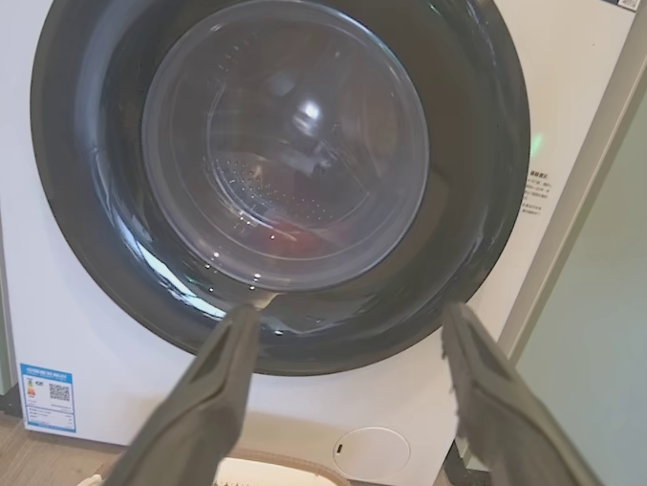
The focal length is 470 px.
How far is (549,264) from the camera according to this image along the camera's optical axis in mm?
553

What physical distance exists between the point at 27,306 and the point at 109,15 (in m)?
0.370

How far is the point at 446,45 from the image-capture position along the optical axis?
440 millimetres

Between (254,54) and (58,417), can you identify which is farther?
(58,417)

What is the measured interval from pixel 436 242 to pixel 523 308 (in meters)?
0.168

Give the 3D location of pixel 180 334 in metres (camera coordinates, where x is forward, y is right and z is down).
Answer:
(0.569, -0.169, 0.109)

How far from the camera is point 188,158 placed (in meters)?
0.544

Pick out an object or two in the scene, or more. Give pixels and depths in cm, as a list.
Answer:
- clothes [295, 239]: 56.8 cm
- washing machine door [284, 136]: 52.7 cm
- drum [251, 185]: 55.5 cm

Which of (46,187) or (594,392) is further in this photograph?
(594,392)

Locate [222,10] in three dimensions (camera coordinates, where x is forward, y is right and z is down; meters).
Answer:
(0.463, -0.096, -0.222)

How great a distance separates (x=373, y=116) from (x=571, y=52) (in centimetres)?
20.7

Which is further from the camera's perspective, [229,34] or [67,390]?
[67,390]

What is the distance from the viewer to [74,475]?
26.67 inches

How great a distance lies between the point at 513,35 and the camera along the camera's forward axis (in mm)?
447

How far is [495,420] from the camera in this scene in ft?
0.243

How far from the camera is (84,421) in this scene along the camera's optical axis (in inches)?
26.91

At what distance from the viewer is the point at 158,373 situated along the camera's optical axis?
63.8 cm

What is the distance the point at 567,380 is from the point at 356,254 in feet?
1.174
